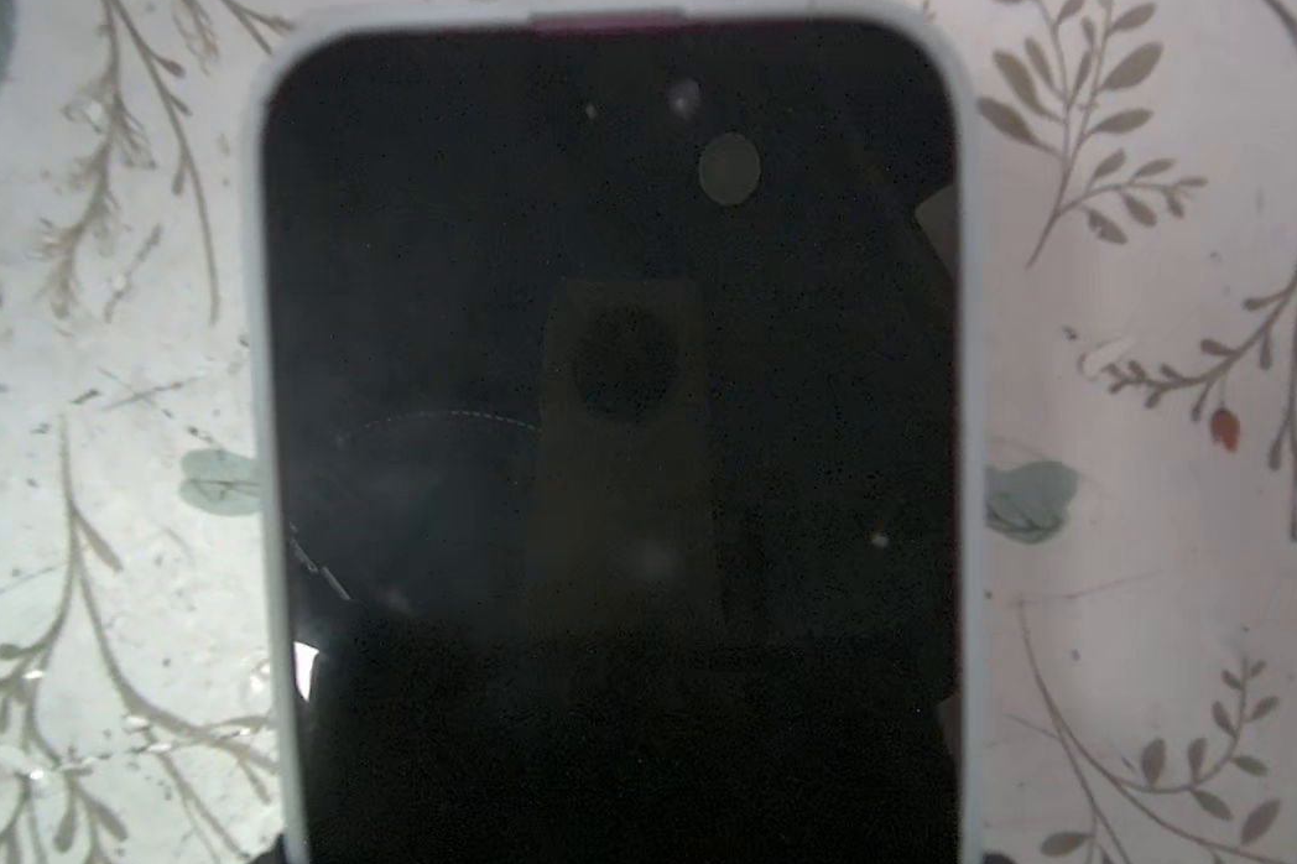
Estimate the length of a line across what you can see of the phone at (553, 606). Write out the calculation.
Real size ≈ 7.3 cm
Endpoints: (274, 620), (970, 587)
Apparent size = sqrt((970 - 274)^2 + (620 - 587)^2) = 697 px
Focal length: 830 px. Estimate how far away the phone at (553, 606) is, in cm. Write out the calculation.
Depth = focal length * real size / apparent size = 830 * 7.3 / 697 = 8.7 cm
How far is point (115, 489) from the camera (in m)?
0.134
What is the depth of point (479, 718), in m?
0.087
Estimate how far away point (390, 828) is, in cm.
8.7
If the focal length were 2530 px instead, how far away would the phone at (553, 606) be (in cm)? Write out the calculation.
Depth = focal length * real size / apparent size = 2530 * 7.3 / 697 = 26.5 cm
